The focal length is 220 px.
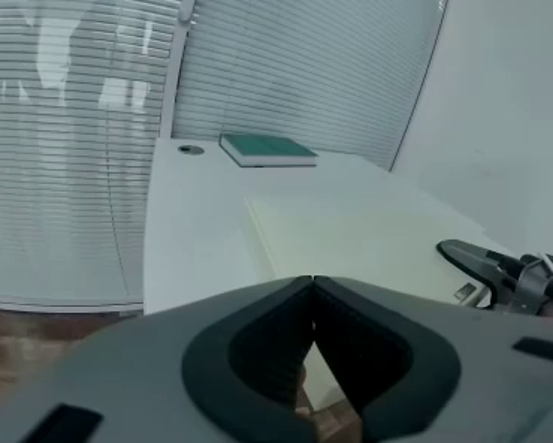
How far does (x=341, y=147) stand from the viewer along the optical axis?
0.880 metres

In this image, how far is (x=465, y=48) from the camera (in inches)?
24.28

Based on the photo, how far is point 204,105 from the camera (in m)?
0.592

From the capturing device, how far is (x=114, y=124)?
53.3 centimetres

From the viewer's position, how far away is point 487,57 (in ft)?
1.832

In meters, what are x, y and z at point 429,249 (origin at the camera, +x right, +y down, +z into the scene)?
(0.180, 0.041, 0.238)

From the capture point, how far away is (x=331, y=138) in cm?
83.3

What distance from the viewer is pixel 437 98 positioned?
81.2cm

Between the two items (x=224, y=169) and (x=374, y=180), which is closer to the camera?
(x=224, y=169)

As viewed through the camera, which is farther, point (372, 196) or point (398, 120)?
point (398, 120)

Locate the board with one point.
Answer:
[359, 235]

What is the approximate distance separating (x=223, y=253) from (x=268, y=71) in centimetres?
57.4

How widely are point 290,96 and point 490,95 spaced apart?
0.911 m

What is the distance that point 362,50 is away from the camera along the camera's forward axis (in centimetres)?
63.5

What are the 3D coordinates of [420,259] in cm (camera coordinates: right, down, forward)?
(15.2, 4.8, 21.7)

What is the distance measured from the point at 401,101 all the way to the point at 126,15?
1101 millimetres

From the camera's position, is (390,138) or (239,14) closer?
(239,14)

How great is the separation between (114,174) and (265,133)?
19.37 inches
